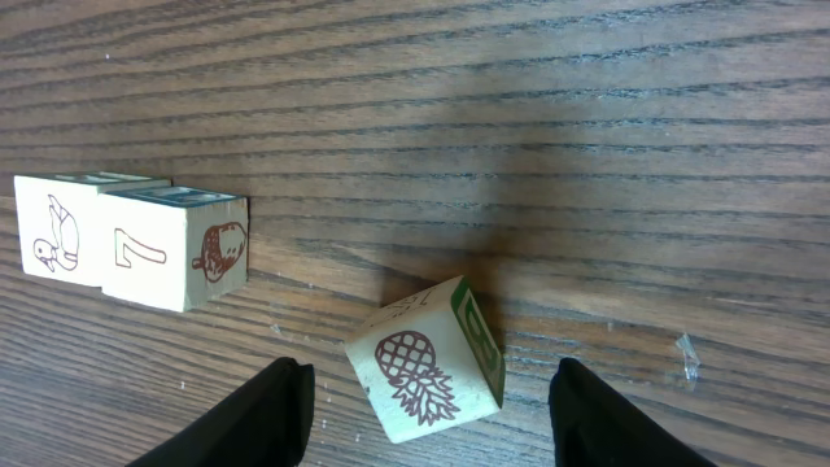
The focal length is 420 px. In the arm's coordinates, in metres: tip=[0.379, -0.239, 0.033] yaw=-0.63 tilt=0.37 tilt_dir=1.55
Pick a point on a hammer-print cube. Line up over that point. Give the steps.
Hammer-print cube: at (59, 209)
Going straight down, the gripper lands at: (418, 369)
Offset right in the picture: about -0.107 m
Offset up in the picture: about 0.036 m
Picture right, in the arm's axes = (cos(yaw), sin(yaw)) = (cos(-0.63), sin(-0.63)) = (0.808, -0.589)
Picture up, in the arm's axes = (-sin(yaw), cos(yaw)) = (0.589, 0.808)
Move = offset right * picture right + offset up * picture up = -0.107 * (0.808, -0.589) + 0.036 * (0.589, 0.808) = (-0.065, 0.092) m
Target = tip + move = (0.379, -0.239) + (-0.065, 0.092) = (0.314, -0.147) m
Distance to move = sqrt((-0.065)^2 + 0.092^2) = 0.113 m
Lined up to begin with (within 0.02 m)? 0.113 >= 0.02, so no
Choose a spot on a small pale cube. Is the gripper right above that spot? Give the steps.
Small pale cube: at (177, 226)
Going straight down, the gripper lands at: (418, 369)
Offset right in the picture: about -0.067 m
Offset up in the picture: about 0.033 m
Picture right, in the arm's axes = (cos(yaw), sin(yaw)) = (cos(-0.63), sin(-0.63)) = (0.808, -0.589)
Picture up, in the arm's axes = (-sin(yaw), cos(yaw)) = (0.589, 0.808)
Move = offset right * picture right + offset up * picture up = -0.067 * (0.808, -0.589) + 0.033 * (0.589, 0.808) = (-0.035, 0.066) m
Target = tip + move = (0.379, -0.239) + (-0.035, 0.066) = (0.344, -0.173) m
Distance to move = sqrt((-0.035)^2 + 0.066^2) = 0.075 m
Lined up (within 0.02 m)? 0.075 >= 0.02, so no
